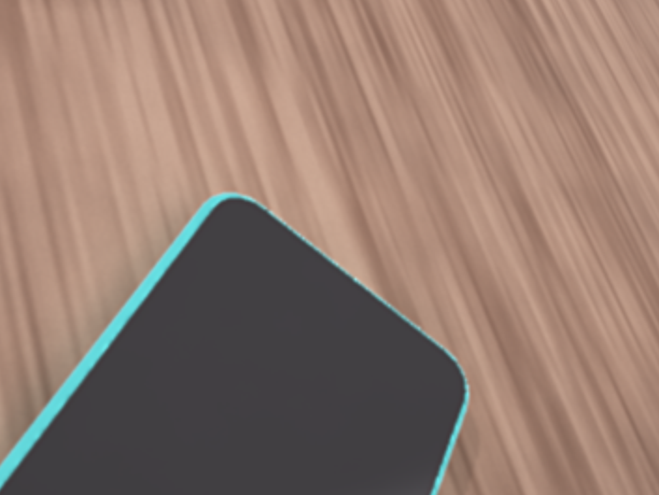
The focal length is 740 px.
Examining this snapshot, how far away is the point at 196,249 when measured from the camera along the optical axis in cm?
14.4

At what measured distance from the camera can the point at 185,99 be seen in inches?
6.83

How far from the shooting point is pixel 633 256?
240mm

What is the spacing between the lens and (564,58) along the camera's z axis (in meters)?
0.278

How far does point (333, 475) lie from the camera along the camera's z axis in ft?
0.441

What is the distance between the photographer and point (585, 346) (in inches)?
8.12
